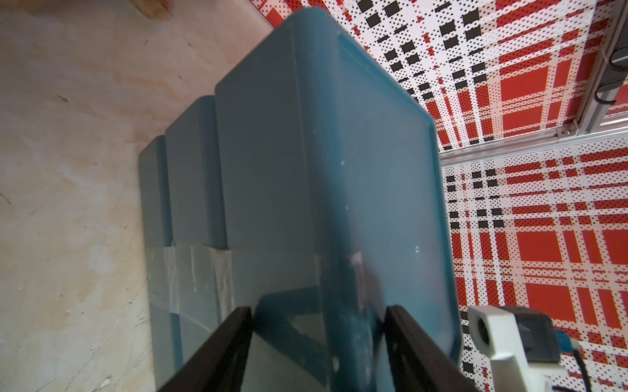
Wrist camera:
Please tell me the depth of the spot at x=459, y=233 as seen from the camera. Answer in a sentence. In camera coordinates, the spot at x=459, y=233 has a depth of 0.644 m.
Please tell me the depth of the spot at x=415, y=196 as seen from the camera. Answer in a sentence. In camera coordinates, the spot at x=415, y=196 has a depth of 0.160 m.
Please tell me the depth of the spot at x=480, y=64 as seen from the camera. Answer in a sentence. In camera coordinates, the spot at x=480, y=64 has a depth of 0.432 m.
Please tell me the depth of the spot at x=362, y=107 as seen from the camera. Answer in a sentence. In camera coordinates, the spot at x=362, y=107 has a depth of 0.104 m.
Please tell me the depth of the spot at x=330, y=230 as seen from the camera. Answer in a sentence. In camera coordinates, the spot at x=330, y=230 has a depth of 0.072 m.
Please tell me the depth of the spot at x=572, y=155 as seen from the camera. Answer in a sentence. In camera coordinates, the spot at x=572, y=155 has a depth of 0.542 m.
